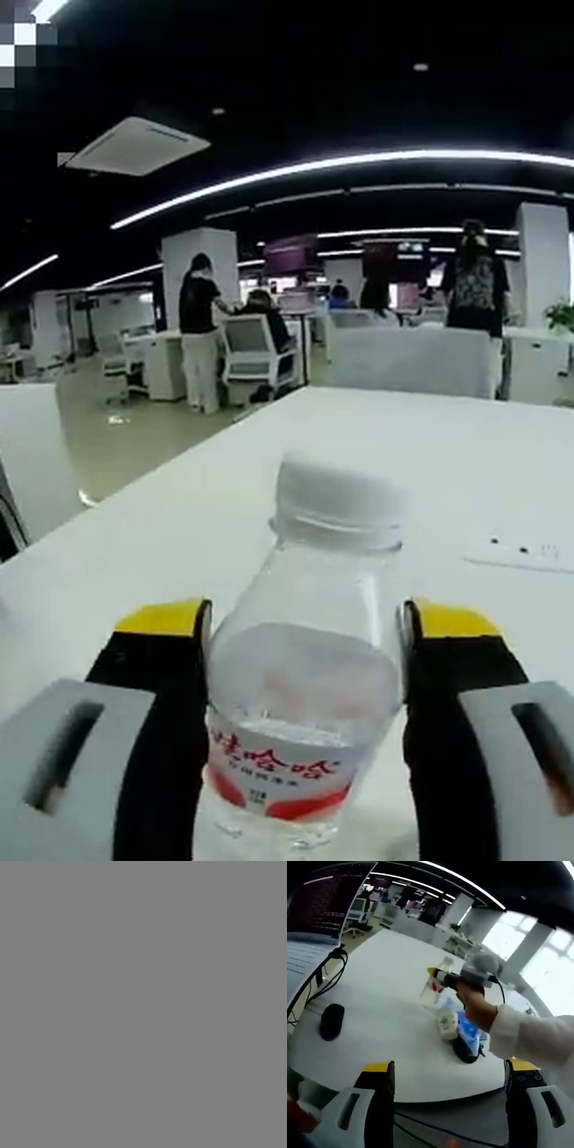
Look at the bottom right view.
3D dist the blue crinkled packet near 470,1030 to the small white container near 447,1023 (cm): 10
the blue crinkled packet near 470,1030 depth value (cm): 41
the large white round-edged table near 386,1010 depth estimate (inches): 15
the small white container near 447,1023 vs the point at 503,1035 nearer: point at 503,1035
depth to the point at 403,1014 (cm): 40
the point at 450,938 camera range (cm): 320
